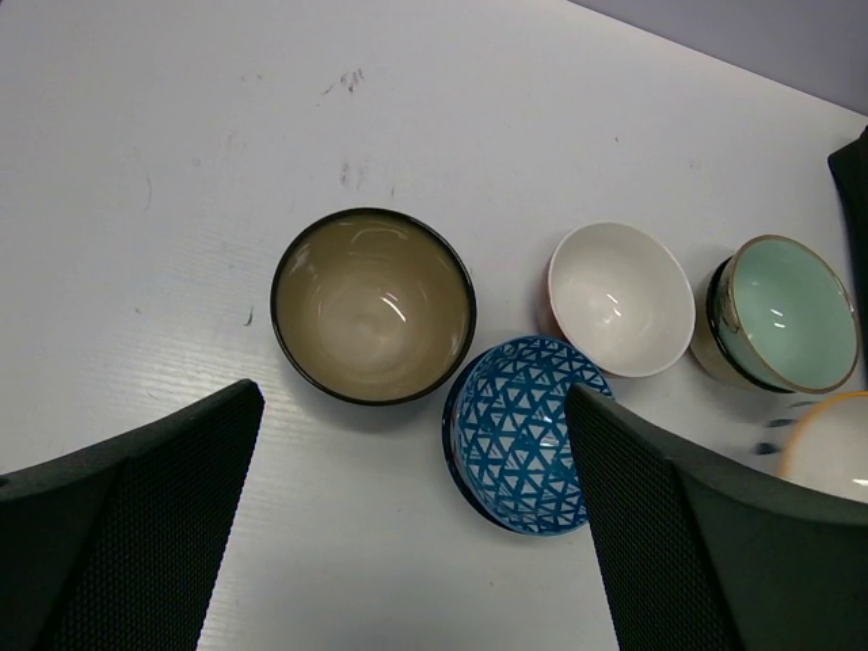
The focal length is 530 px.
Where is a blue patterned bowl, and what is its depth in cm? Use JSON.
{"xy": [505, 423], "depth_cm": 36.3}
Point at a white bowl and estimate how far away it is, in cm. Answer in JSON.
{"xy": [619, 290], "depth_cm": 41.6}
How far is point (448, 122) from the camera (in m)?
0.442
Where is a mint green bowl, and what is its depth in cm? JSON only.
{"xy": [784, 318], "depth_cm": 42.3}
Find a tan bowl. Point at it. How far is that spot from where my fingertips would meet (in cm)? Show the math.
Where the fingertips would meet: at (410, 392), depth ≈ 14.9 cm
Tan bowl: at (372, 292), depth ≈ 36.5 cm
Forward = object depth - fingertip depth = 36.5 - 14.9 = 21.6 cm
Right of the fingertips ≈ -3.5 cm
Down from the fingertips ≈ -4.3 cm
Straight-line distance = sqrt(forward^2 + right^2 + down^2) = sqrt(21.6^2 + (-3.5)^2 + (-4.3)^2) = 22.3 cm
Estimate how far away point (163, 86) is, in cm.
38.6
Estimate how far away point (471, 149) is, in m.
0.441
